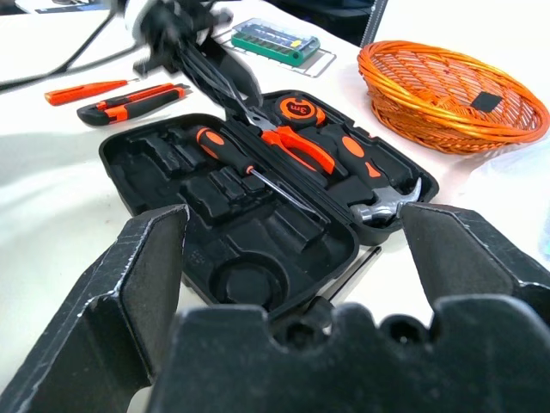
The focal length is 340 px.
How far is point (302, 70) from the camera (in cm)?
59.3
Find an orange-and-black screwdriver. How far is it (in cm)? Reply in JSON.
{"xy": [245, 166], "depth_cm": 33.4}
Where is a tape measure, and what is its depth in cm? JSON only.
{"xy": [296, 111], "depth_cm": 42.3}
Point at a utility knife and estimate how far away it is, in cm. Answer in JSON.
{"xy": [133, 102], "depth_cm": 40.7}
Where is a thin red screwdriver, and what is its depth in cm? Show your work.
Position in the image: (87, 89)
Edges: (47, 100), (126, 80)
Span in pixels = √((126 - 47)² + (100 - 80)²) = 81 px
Real span ≈ 10.5 cm
Depth = focal length × real span / span in pixels = 340 × 10.5 / 81 = 44.1 cm
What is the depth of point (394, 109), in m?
0.423
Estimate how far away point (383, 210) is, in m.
0.321
